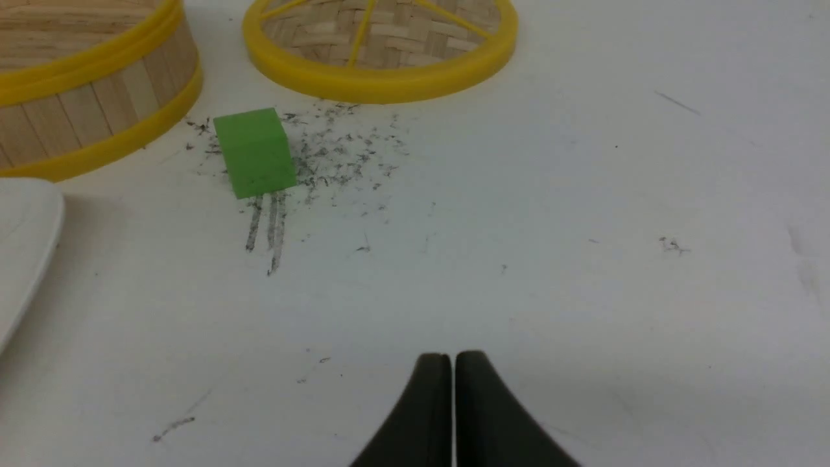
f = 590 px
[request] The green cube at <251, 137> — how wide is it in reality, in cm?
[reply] About 3.5 centimetres
